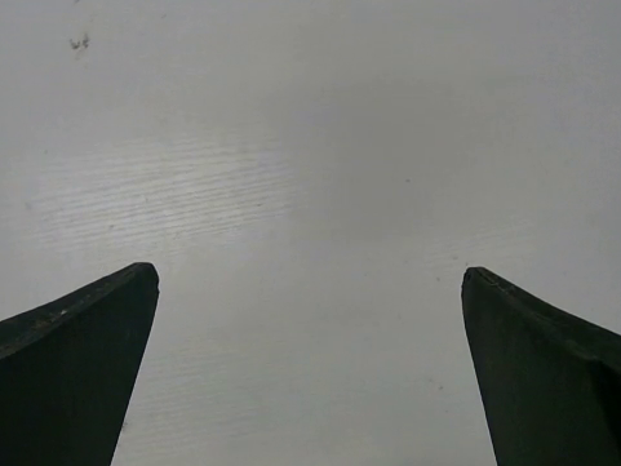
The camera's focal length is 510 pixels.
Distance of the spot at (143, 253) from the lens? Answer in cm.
approximately 35.0 cm

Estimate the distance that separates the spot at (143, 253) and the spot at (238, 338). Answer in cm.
approximately 8.7 cm

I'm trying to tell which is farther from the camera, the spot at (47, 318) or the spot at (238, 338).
the spot at (238, 338)

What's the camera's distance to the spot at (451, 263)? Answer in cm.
approximately 35.8 cm

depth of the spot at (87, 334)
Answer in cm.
approximately 11.0 cm

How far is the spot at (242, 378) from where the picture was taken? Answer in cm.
approximately 33.8 cm

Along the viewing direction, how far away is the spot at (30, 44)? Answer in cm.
approximately 37.5 cm

